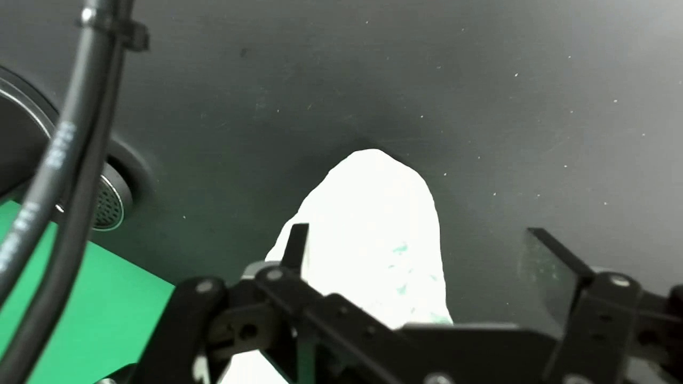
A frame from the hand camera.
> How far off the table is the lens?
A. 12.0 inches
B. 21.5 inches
A
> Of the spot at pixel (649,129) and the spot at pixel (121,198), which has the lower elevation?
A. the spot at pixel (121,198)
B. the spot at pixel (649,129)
B
